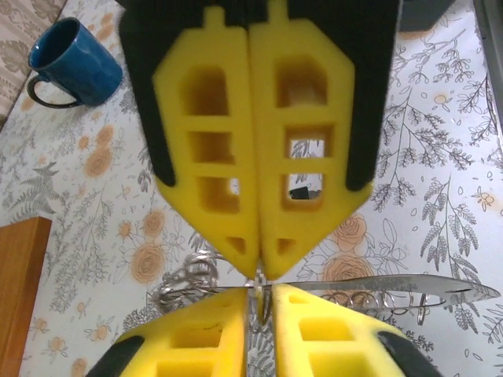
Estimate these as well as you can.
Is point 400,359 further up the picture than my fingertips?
No.
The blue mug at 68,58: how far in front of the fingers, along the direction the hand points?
13.5 inches ahead.
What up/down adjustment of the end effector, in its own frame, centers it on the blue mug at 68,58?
Move 2.1 inches up.
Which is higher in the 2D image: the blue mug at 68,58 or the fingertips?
The blue mug at 68,58 is higher in the 2D image.
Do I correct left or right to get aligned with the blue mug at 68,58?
Left, no doubt.
